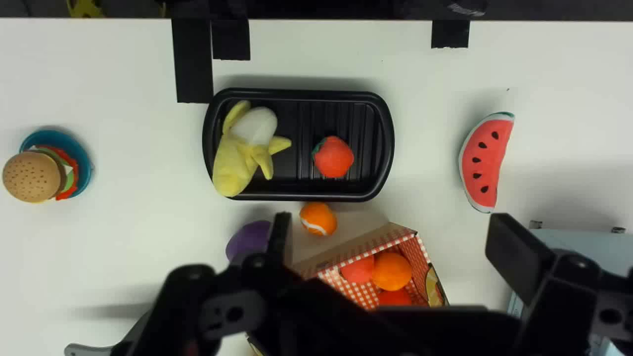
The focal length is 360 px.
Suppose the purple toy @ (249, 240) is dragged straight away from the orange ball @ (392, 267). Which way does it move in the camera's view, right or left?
left
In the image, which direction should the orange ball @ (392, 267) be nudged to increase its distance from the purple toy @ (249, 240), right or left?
right
